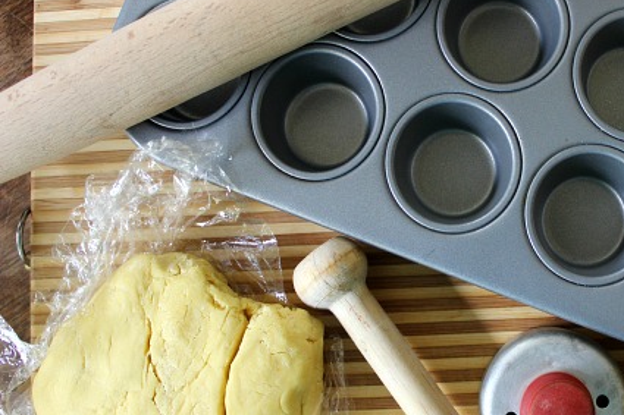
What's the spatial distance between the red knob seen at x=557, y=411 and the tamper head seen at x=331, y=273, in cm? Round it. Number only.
9
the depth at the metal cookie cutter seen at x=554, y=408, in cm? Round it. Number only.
41
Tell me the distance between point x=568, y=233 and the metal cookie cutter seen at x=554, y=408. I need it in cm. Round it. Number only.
8
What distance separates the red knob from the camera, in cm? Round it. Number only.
41
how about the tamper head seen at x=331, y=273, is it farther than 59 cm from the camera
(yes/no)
No
